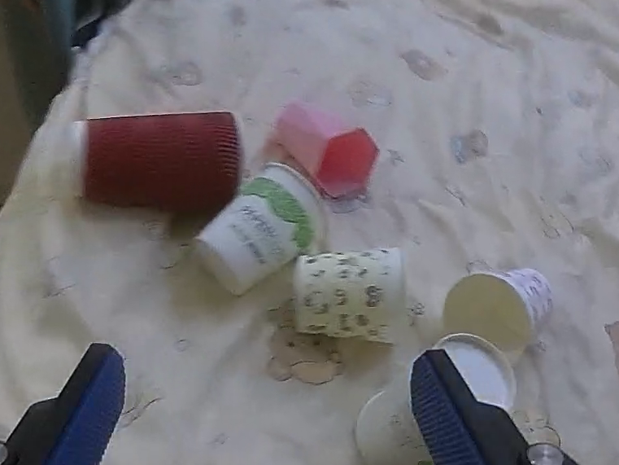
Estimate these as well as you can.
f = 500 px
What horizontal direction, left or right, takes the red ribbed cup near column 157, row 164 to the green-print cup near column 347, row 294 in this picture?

Right

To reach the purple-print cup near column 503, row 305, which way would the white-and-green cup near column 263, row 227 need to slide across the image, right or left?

Right

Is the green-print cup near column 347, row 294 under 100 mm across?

Yes

